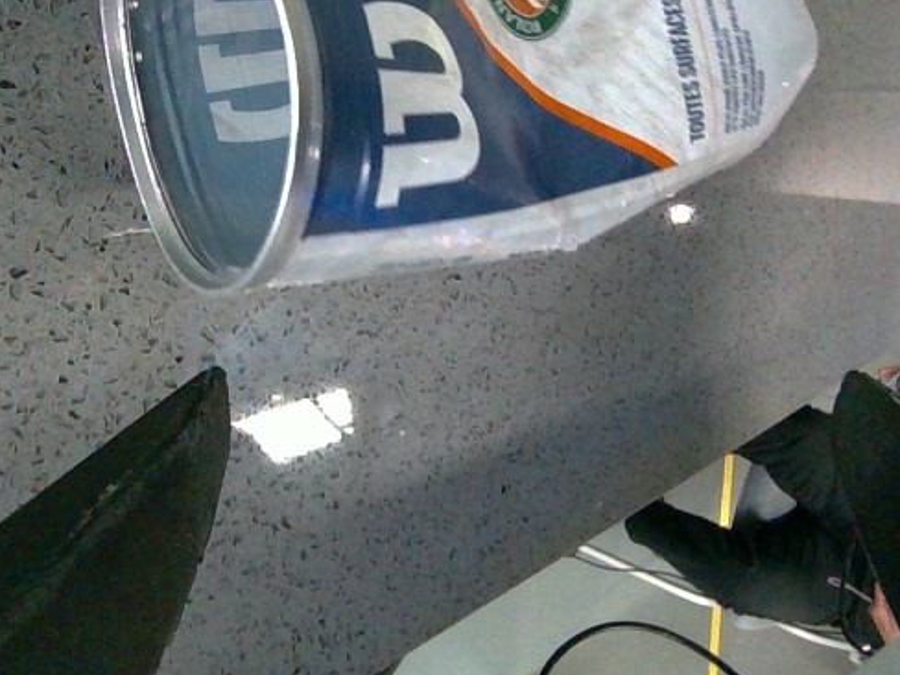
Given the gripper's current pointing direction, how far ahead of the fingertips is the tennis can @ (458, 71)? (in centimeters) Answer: 5.2 cm in the pointing direction.
